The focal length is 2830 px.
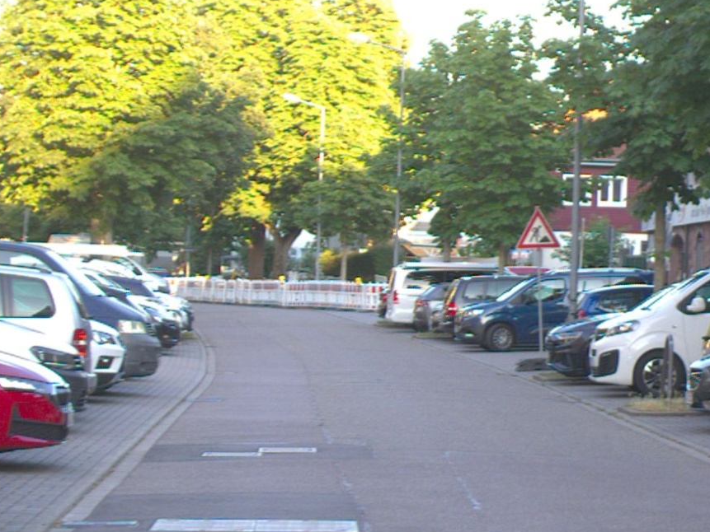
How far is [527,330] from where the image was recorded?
6283 cm

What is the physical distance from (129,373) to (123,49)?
35.1 m

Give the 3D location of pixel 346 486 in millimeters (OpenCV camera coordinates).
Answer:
(-64, 1693, 21868)

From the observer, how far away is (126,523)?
18477mm

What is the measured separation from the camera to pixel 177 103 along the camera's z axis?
68.3 metres

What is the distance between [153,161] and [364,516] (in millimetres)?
47606

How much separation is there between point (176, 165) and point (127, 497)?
46.7 m

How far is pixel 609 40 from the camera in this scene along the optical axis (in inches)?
1833

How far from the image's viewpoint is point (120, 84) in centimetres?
6625

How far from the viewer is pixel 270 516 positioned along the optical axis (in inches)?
749

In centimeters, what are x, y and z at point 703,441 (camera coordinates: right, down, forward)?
(373, 186, 3016)

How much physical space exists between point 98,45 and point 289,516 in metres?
48.7

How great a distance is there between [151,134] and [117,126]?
2.83 feet

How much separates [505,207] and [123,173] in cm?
1123

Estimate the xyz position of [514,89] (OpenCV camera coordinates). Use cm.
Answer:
(416, -458, 7352)

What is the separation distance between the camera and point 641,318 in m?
40.9

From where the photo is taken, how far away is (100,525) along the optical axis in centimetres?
1841

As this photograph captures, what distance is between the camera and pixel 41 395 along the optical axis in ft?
72.6
